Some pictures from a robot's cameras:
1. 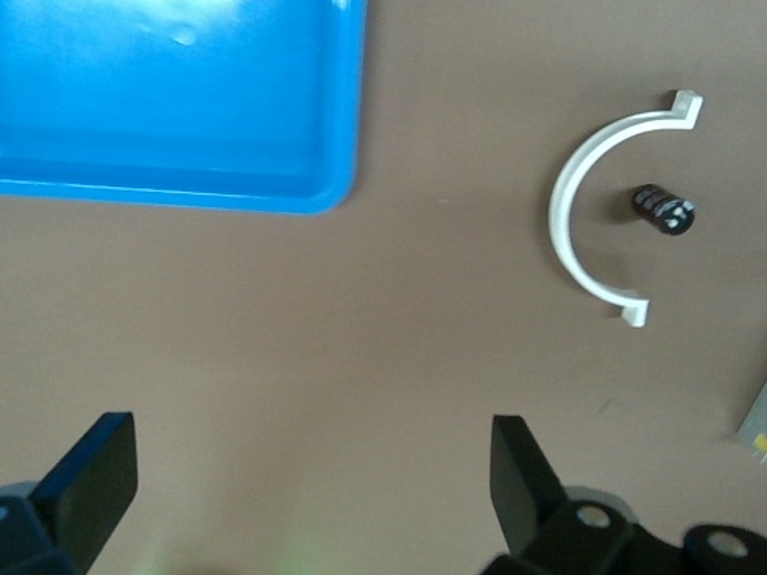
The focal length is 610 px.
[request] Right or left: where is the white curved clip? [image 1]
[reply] Right.
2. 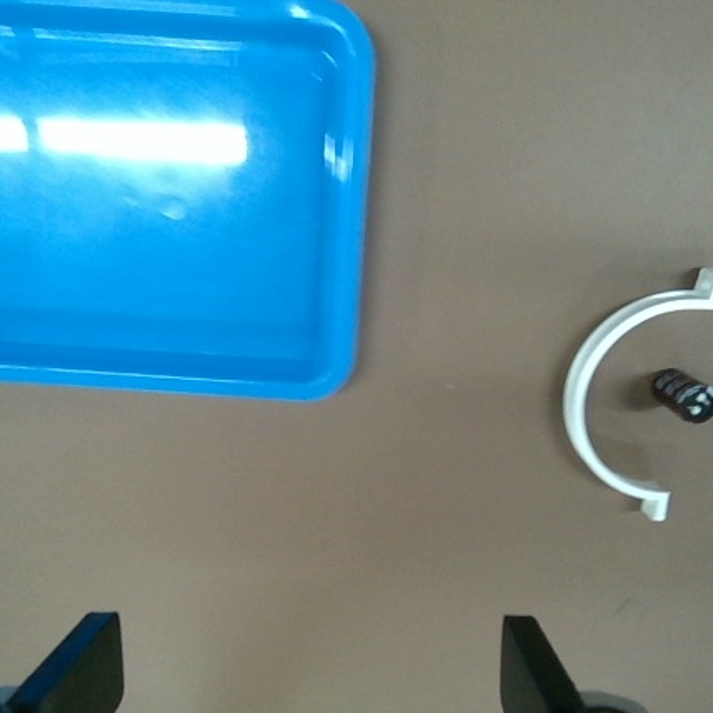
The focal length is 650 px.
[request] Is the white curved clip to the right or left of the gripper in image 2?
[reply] Right.
